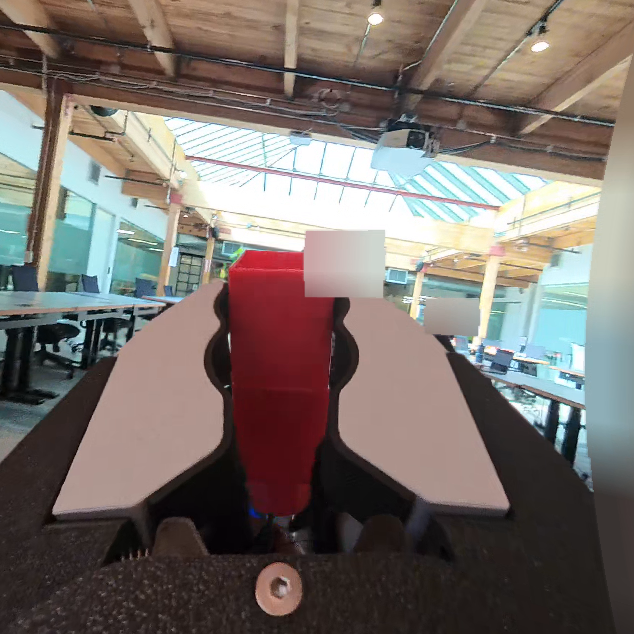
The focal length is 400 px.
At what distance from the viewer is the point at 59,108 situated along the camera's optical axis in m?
4.036

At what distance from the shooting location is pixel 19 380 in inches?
117.71

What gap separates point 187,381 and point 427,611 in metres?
0.058

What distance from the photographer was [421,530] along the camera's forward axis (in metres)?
0.066

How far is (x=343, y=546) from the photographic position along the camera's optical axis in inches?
6.27

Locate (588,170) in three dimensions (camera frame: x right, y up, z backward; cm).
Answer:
(276.7, 150.9, -442.3)

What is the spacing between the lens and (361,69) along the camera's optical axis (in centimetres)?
400.5

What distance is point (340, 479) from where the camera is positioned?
74mm

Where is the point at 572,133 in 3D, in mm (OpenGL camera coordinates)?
(2539, 1848, -4290)

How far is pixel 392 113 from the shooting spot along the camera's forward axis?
4340mm

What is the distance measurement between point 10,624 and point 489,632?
0.189 feet

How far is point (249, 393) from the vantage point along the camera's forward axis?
0.418 feet

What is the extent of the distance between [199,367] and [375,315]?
47 mm

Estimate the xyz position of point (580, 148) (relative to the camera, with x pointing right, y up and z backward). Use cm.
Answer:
(263.2, 171.5, -433.1)

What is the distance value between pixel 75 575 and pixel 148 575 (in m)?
0.012

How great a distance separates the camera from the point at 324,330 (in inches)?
4.78

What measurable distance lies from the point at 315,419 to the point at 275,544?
0.081 m
